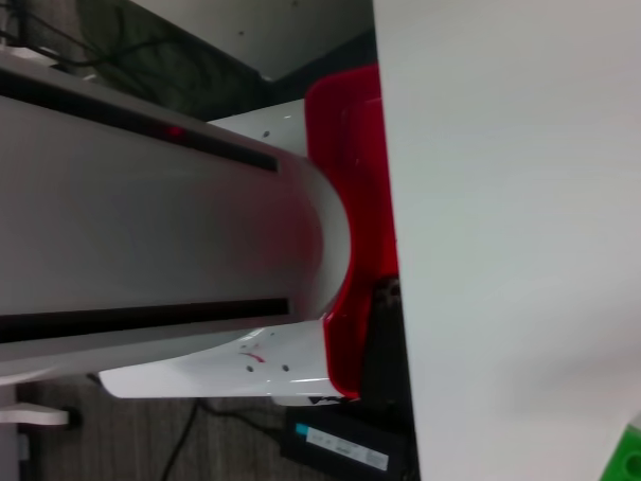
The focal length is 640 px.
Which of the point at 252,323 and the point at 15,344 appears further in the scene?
the point at 252,323

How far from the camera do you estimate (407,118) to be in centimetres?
25.3

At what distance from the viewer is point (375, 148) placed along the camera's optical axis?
0.79 metres

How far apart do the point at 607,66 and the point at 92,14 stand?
0.98 metres

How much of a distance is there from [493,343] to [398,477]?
814mm

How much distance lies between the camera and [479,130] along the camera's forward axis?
0.24 meters

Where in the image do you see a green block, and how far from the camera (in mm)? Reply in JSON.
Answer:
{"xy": [634, 469], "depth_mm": 206}

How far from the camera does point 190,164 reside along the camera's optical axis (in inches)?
21.91

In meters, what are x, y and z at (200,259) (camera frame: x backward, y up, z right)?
(-0.559, -0.016, -0.104)

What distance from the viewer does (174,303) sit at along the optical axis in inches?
21.06

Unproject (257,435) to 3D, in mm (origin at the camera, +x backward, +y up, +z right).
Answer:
(-1178, -359, -114)

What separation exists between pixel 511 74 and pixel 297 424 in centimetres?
91.9

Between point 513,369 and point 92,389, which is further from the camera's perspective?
point 92,389

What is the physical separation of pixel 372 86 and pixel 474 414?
1.899 feet

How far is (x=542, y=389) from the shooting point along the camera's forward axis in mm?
225

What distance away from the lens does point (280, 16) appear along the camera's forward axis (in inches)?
36.48

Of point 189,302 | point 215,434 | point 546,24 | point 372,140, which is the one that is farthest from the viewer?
point 215,434

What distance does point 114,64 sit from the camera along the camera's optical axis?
103.2cm
